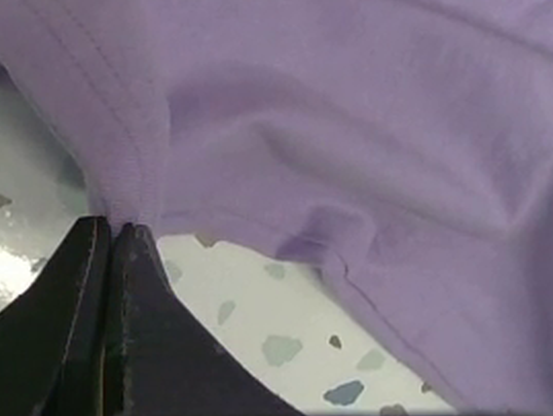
From the surface at <1, 279> to the surface at <103, 64> it is eight centimetres.
With the surface at <21, 371> set to zero depth, the surface at <282, 128> sits at sixteen centimetres.
Of the surface at <1, 279> and the surface at <512, 382>, the one sitting further away is the surface at <512, 382>.
From the look of it, the surface at <103, 64> is twenty centimetres from the camera.
Relative to the camera, the surface at <136, 91> sits at a depth of twenty centimetres.
The depth of the surface at <212, 126> is twenty-three centimetres.
Between the surface at <212, 126> and the surface at <136, 91>, the distance is three centimetres.
